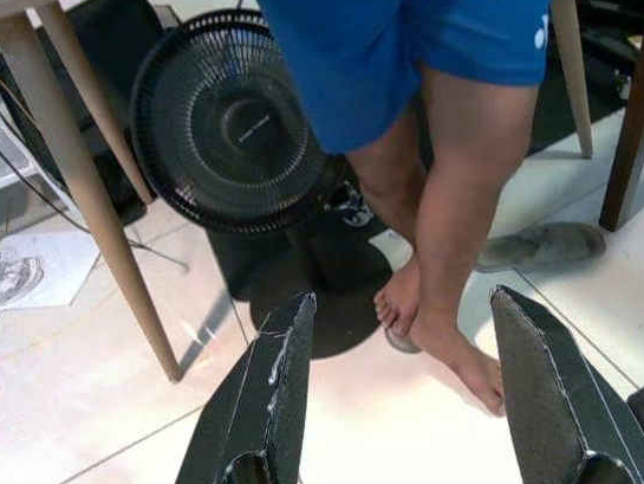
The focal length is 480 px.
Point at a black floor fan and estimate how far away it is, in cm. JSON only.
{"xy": [228, 152], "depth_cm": 68.5}
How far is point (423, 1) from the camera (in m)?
0.48
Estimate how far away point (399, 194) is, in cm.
68.1
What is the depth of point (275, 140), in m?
0.71
